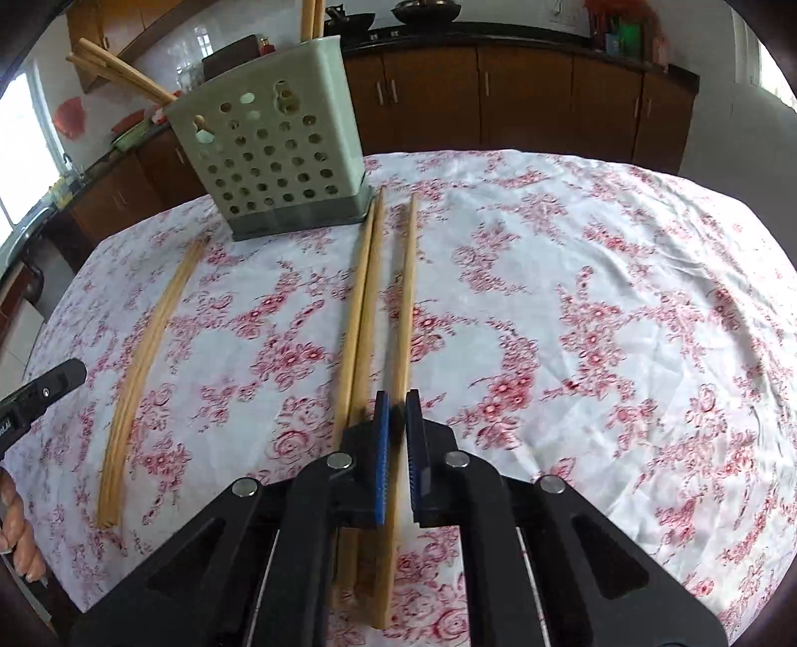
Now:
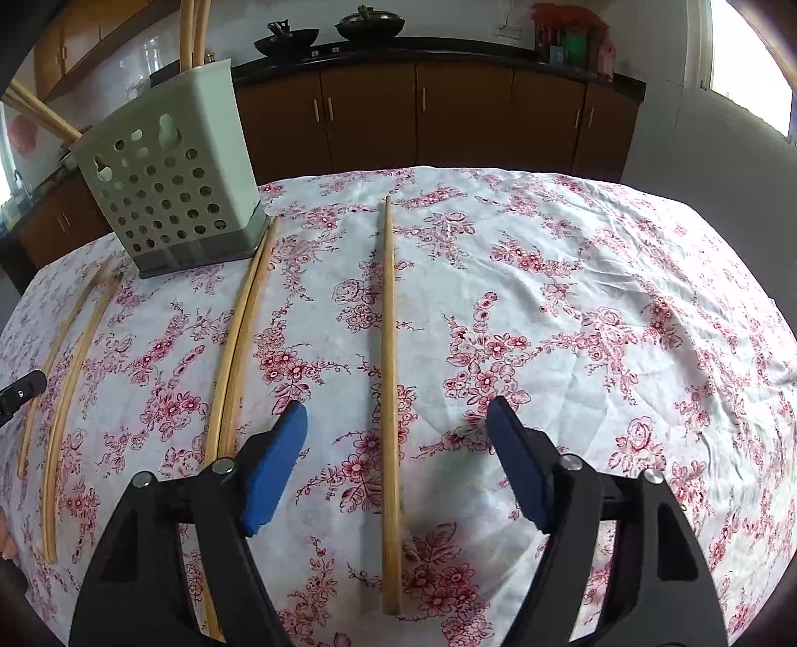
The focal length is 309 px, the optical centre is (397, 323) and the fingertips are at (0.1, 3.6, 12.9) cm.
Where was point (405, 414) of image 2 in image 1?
[530, 363]
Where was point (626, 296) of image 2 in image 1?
[695, 281]
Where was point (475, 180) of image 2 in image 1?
[559, 166]
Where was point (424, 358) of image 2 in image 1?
[540, 317]
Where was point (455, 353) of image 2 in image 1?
[565, 314]
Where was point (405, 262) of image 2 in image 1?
[513, 234]
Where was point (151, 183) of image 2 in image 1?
[260, 146]
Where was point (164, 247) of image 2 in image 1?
[267, 209]
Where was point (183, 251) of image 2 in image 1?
[288, 213]
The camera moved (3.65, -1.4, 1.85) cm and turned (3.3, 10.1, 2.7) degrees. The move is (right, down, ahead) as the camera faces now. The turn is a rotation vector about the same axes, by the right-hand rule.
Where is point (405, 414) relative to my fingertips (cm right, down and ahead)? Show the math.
Match in image 1: (530, 363)
Lens distortion: too large to triangulate
Estimated depth ≈ 12.7 cm
Right of the camera ≈ 0.3 cm
Down from the camera ≈ 3.9 cm
Offset = (right, down, depth) - fingertips = (0.3, 3.9, 12.7) - (0.1, 3.6, 12.9) = (0.2, 0.3, -0.2) cm
If I closed now, would that point be between the fingertips? yes
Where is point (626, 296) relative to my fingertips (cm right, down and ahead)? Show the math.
Match in image 1: (695, 281)
Lens distortion: too large to triangulate
Estimated depth ≈ 16.9 cm
Right of the camera ≈ 15.8 cm
Down from the camera ≈ -1.9 cm
Offset = (right, down, depth) - fingertips = (15.8, -1.9, 16.9) - (0.1, 3.6, 12.9) = (15.7, -5.5, 4.0) cm
If I closed now, would that point be between the fingertips? no
